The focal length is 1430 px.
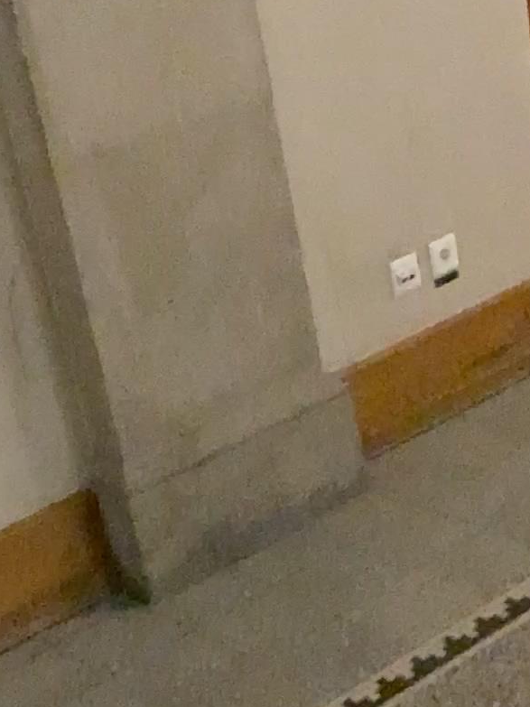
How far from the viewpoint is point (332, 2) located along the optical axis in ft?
10.2

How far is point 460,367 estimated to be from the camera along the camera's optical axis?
351 centimetres

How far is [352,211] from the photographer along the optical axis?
3236 mm

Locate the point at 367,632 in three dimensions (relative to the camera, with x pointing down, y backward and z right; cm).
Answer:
(51, -264, 19)

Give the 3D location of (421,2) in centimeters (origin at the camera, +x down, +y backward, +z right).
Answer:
(-79, -327, 35)

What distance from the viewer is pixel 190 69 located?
2.79m

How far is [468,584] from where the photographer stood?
273 cm

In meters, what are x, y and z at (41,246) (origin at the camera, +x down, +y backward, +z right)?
(-0.21, -2.74, -0.43)

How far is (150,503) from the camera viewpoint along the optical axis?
2.86 meters

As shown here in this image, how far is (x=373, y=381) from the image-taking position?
131 inches

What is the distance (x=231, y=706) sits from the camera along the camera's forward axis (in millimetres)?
2483

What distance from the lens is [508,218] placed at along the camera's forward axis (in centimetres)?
359
